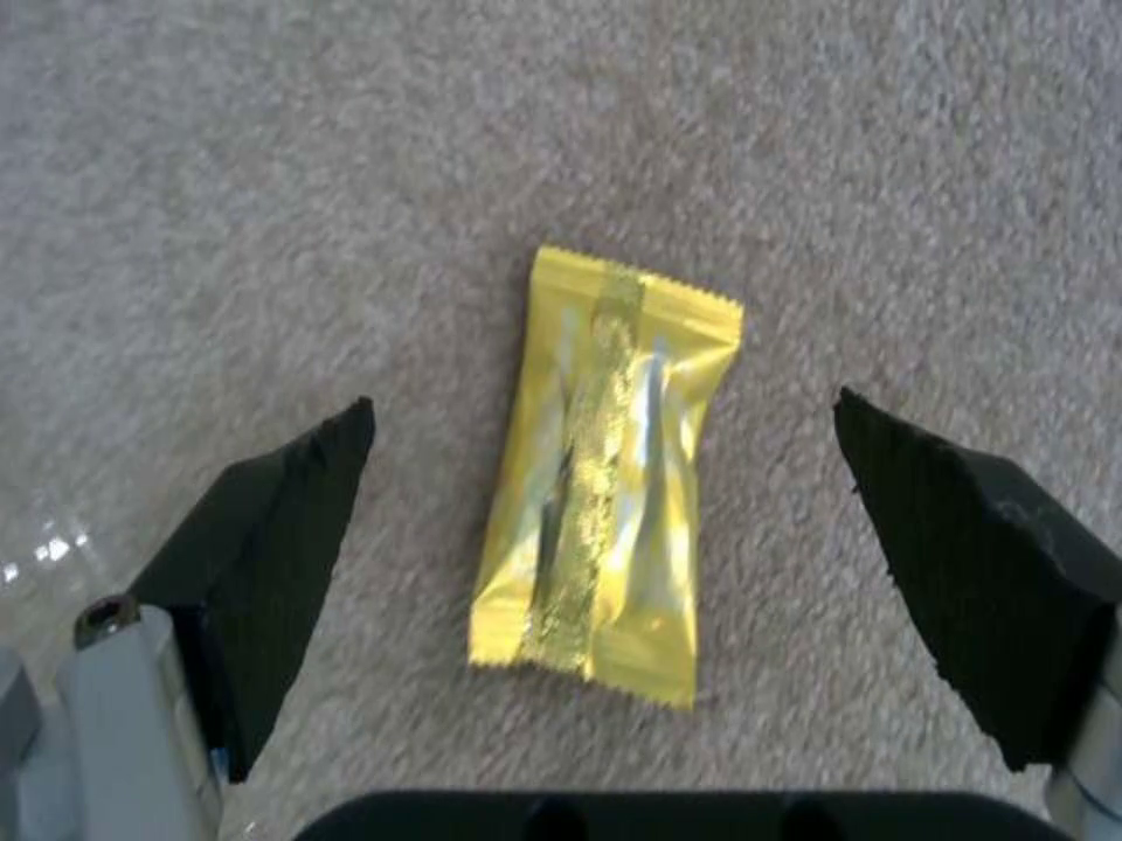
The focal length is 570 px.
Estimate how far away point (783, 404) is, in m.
0.151
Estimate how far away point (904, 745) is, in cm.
15.0
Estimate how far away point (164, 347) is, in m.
0.149
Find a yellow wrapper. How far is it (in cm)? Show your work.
Pixel: (608, 478)
Edges: (503, 457), (696, 491)
Apparent size = √((696 - 503)² + (491 - 457)²) = 196 px
Actual size ≈ 4.9 cm
Depth = focal length · actual size / apparent size = 570 · 4.9 / 196 = 14.2 cm
